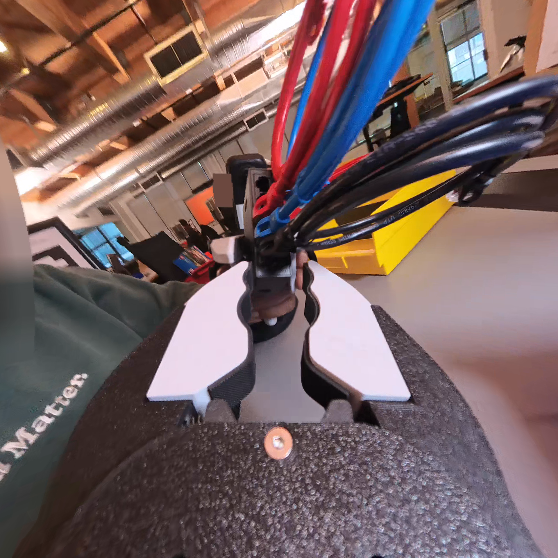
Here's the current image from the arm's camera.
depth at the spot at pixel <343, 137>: 84 mm
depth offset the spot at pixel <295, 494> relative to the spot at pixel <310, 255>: -187 mm
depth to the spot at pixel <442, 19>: 4287 mm
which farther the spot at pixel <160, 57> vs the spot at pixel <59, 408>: the spot at pixel <160, 57>
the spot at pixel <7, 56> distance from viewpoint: 2452 mm
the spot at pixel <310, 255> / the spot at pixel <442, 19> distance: 6904 mm
